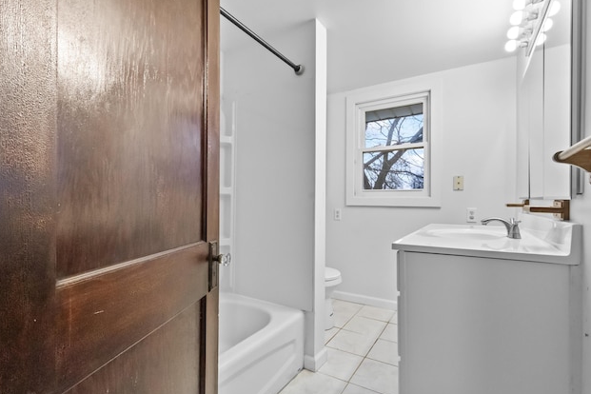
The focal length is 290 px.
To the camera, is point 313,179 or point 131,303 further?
point 313,179

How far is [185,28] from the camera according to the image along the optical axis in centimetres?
72

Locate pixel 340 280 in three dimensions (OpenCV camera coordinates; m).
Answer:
(0.34, 0.64, 2.22)

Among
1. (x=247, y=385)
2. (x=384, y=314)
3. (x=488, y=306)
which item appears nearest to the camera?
(x=488, y=306)

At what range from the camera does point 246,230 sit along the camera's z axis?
2.03 metres

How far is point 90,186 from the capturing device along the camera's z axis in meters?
0.48

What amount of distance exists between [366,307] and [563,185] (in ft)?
6.33

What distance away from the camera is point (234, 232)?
6.85 ft

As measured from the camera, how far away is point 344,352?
1.90m

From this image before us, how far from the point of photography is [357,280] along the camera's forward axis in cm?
278

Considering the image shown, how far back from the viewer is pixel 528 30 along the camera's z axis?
162 centimetres

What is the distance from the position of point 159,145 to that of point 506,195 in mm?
2456

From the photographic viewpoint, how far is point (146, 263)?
0.59 metres

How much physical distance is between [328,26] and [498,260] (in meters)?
1.62

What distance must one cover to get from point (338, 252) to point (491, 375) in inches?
73.4

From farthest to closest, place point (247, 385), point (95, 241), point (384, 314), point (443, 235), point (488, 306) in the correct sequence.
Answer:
1. point (384, 314)
2. point (443, 235)
3. point (247, 385)
4. point (488, 306)
5. point (95, 241)

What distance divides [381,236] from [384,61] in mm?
1482

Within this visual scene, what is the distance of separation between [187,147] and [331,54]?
186cm

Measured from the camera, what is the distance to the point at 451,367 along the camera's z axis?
1109mm

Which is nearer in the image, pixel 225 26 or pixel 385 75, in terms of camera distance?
pixel 225 26

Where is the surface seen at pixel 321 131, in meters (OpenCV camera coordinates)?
(0.16, -0.40, 1.78)

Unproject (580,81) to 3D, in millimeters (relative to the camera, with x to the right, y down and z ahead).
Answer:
(929, -377, 944)
